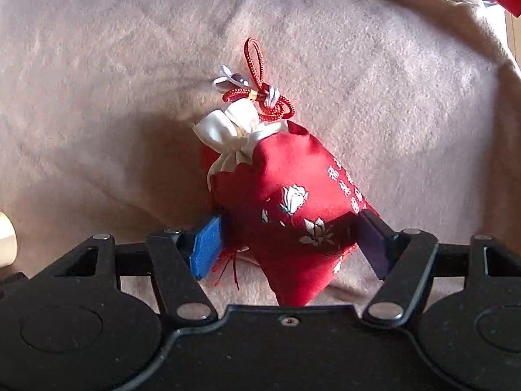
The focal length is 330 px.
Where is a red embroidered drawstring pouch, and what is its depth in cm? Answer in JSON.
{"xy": [289, 202], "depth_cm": 11.7}
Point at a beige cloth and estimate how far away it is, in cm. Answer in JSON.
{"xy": [90, 15], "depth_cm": 17.5}
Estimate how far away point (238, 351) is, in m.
0.048
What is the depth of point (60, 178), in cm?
15.0
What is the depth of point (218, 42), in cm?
18.4
